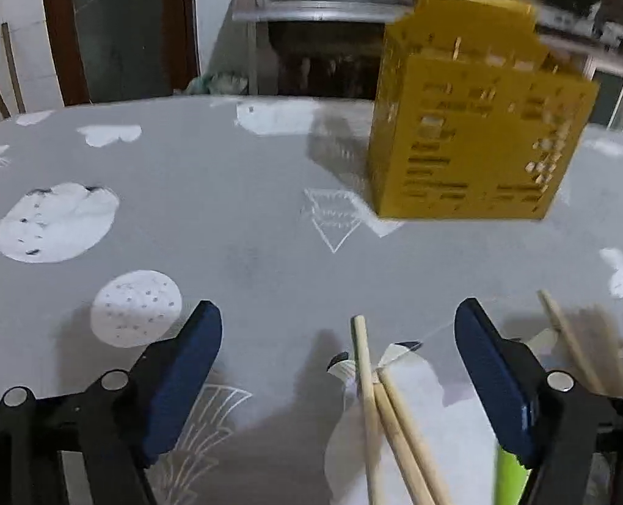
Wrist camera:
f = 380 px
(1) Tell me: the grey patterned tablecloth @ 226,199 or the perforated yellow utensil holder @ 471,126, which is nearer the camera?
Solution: The perforated yellow utensil holder
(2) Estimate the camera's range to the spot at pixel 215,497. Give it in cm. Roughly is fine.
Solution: 14 cm
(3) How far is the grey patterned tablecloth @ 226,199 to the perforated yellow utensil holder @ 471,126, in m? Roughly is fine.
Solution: 0.18 m
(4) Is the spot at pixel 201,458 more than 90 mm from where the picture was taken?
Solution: Yep
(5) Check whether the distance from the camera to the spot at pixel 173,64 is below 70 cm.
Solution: Nope
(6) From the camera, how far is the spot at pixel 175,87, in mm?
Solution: 1412 mm
